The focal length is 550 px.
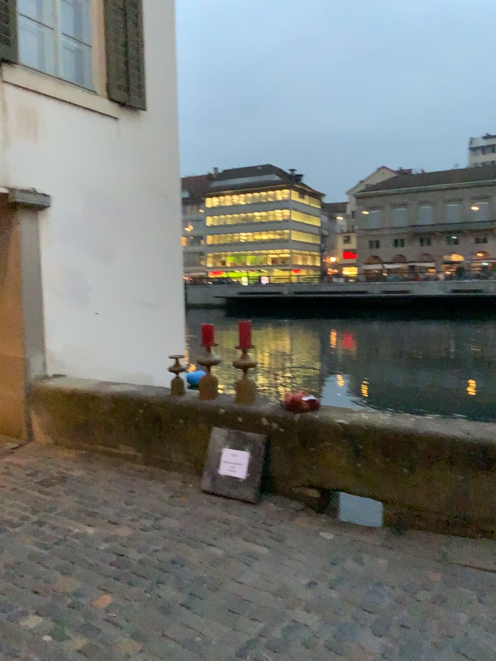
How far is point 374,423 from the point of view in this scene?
349 centimetres

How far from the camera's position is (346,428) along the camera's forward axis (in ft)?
11.5

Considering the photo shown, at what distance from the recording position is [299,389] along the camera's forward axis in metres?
3.93

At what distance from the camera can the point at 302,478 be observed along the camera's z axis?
3680 millimetres

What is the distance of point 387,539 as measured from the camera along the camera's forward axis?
313 cm

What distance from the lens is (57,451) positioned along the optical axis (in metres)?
4.64

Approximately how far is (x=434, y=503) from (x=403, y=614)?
1.01 meters

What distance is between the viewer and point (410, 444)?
329cm

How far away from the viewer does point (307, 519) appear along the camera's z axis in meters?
3.44

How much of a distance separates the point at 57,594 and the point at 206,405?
183 centimetres

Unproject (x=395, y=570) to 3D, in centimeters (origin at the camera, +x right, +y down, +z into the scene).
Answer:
(75, 126, 278)

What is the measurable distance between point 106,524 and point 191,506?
0.58 metres

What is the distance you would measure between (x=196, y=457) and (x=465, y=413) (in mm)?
1924

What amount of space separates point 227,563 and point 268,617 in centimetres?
52

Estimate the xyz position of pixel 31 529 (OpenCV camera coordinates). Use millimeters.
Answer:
(-1262, 1206, 3197)

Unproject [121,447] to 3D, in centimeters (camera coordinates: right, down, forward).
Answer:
(-103, 101, 447)

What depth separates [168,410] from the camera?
14.0 feet
